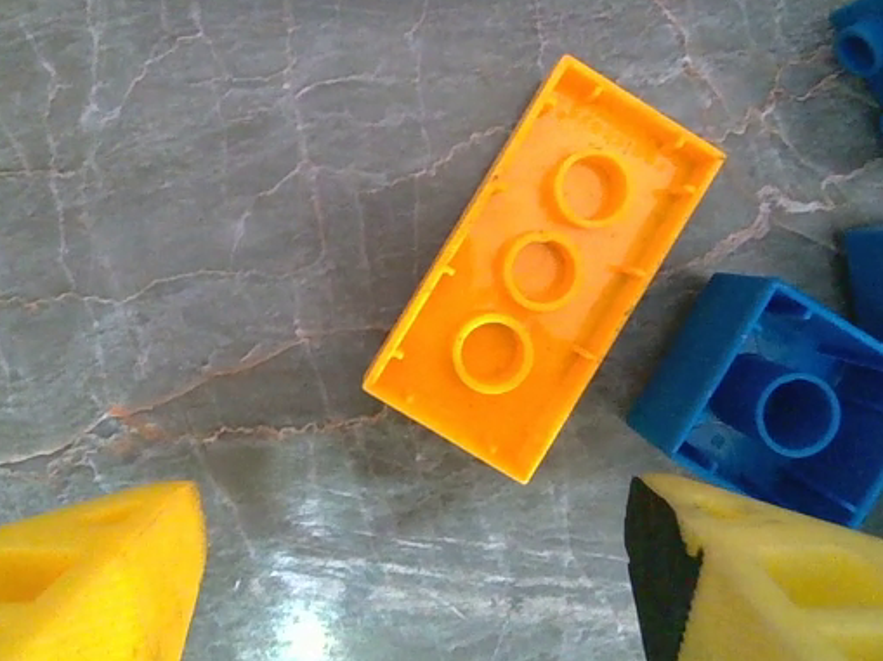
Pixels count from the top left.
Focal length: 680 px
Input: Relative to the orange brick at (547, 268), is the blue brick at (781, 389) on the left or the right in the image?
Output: right
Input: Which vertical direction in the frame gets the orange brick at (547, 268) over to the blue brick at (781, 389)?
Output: down
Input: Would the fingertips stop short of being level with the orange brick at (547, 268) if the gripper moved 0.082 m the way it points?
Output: nope
